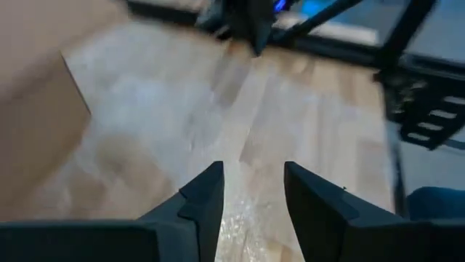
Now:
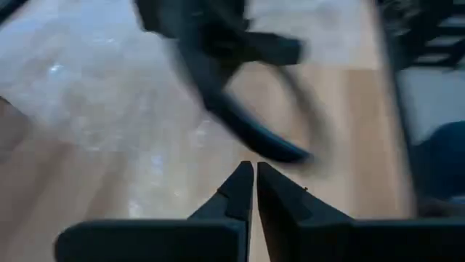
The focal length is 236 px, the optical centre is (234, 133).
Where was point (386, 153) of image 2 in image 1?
hidden
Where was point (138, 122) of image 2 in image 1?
[181, 141]
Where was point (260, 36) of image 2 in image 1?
moved
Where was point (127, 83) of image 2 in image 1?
[172, 105]
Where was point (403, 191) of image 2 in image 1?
hidden
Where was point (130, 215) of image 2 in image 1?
hidden
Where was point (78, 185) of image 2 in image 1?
[125, 184]
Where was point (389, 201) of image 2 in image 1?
hidden
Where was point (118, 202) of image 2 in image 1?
hidden
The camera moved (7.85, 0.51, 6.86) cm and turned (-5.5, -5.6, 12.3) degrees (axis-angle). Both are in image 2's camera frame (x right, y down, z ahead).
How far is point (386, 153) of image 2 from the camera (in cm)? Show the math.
Same point in image 1: hidden, so can't triangulate
Depth by eye ≈ 23.8 cm
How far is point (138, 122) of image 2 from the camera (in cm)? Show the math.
Same point in image 1: (181, 141)
Lens distortion: small
With the camera's turn undone = (181, 141) rotated by (5.5, 5.6, -12.3) degrees = (205, 127)
Shift in x = 205 - 138 = 67 px
Pixels from centre = 205 - 234 = -29 px
Depth = (focal length × move right - pixels from centre × move ahead) / shift = (236 × 7.85 - (-29) × 6.86) / 67 = (1852.6 - (-198.94)) / 67 = 2051.54 / 67 = 30.6 cm
